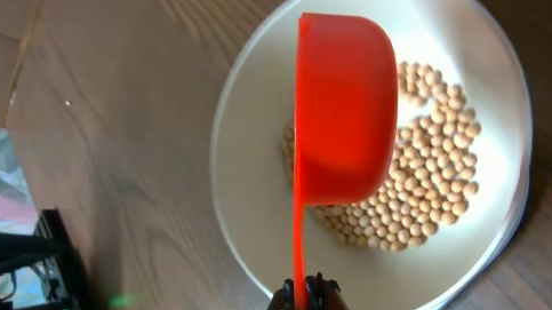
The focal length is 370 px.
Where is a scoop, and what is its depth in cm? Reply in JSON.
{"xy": [344, 63], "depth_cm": 10.2}
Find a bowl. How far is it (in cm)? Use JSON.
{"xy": [446, 34], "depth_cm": 16.5}
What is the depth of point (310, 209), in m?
0.252
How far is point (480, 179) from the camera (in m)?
0.193
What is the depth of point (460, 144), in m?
0.198
